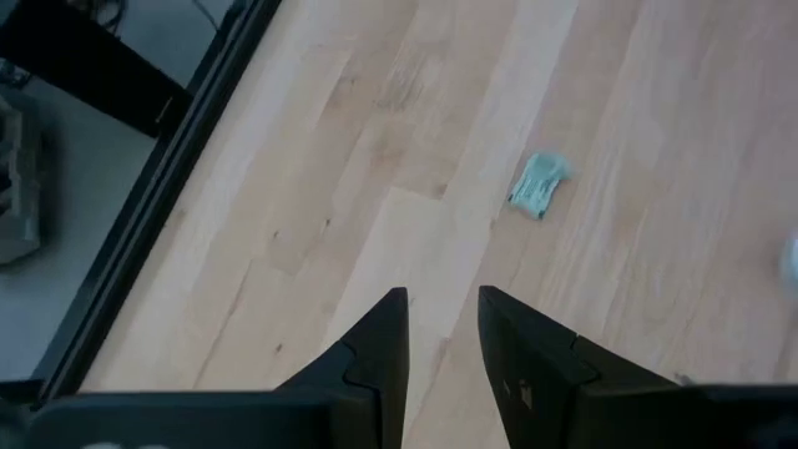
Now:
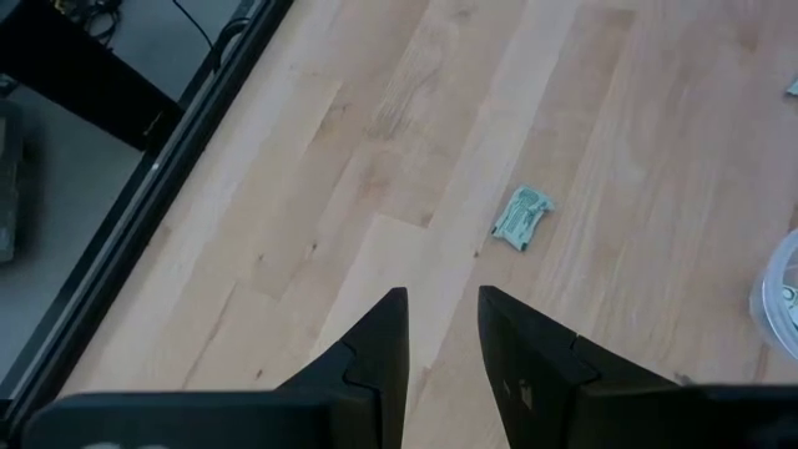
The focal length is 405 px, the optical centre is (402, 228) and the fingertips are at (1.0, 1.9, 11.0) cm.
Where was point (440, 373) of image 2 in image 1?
[460, 342]
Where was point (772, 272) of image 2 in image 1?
out of view
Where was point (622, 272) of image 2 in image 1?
[645, 237]
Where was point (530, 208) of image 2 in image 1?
[547, 175]
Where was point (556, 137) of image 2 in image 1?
[574, 99]
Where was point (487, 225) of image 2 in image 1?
[503, 193]
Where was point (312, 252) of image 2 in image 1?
[326, 228]
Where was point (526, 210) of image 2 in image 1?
[543, 176]
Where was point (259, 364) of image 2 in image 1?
[278, 340]
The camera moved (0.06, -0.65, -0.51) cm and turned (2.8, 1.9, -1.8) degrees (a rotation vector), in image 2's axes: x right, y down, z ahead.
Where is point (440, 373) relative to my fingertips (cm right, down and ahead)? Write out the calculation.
Same point in image 1: (460, 342)
Lens distortion: small
Without the rotation = (460, 342) rotated by (-2.8, -1.9, 1.8) degrees = (443, 365)
Disparity in y = 365 - 373 = -8 px, too small to triangulate
Depth ~ 29.2 cm
Right of the camera = (x - centre x) * depth / focal length = (440 - 402) * 29.2 / 405 = 2.7 cm
Down from the camera = (y - centre y) * depth / focal length = (373 - 228) * 29.2 / 405 = 10.5 cm
Offset = (right, down, depth) - fingertips = (2.7, 10.5, 29.2) - (1.0, 1.9, 11.0) = (1.7, 8.6, 18.2) cm
Between the fingers? no
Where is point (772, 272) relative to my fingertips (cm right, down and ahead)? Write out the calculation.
Same point in image 1: out of view, so can't triangulate
Depth ~ 21.9 cm
Right of the camera ~ 20.3 cm
Down from the camera ~ 2.4 cm
Offset = (right, down, depth) - fingertips = (20.3, 2.4, 21.9) - (1.0, 1.9, 11.0) = (19.3, 0.5, 10.9) cm
Between the fingers? no
